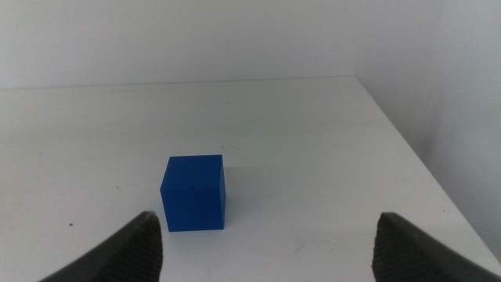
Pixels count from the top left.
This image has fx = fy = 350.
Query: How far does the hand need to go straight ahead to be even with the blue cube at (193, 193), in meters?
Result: 0.164
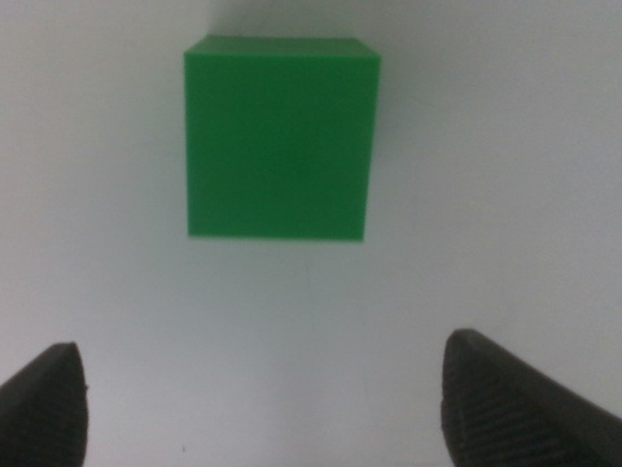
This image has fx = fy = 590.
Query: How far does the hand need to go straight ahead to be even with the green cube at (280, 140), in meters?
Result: 0.047
